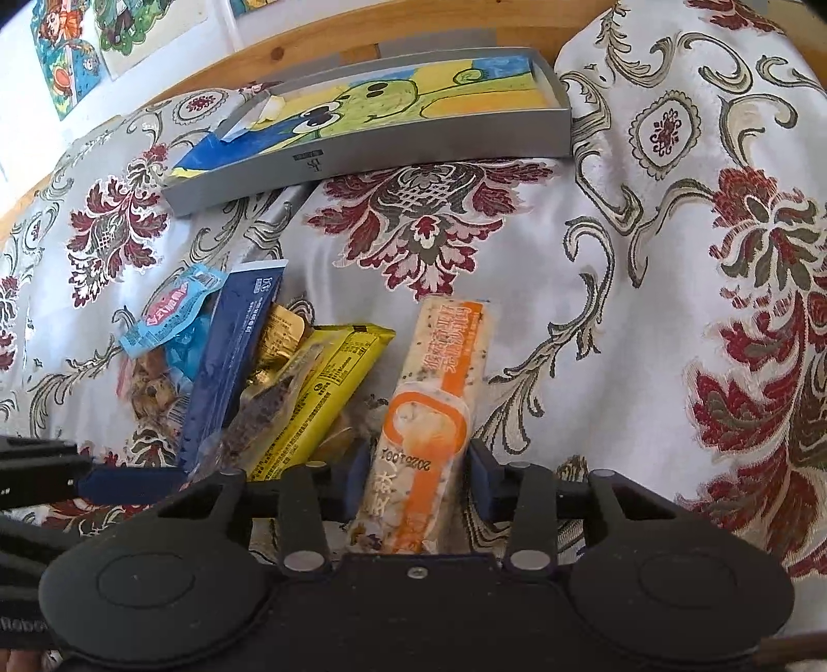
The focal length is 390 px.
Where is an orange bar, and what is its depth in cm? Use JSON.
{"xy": [434, 414], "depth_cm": 13.8}
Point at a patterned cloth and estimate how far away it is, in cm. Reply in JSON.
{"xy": [646, 269], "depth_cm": 16.9}
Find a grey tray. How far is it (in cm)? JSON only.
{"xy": [393, 147], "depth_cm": 23.3}
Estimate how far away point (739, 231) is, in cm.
12.1
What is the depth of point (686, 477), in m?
0.11
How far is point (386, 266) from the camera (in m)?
0.22
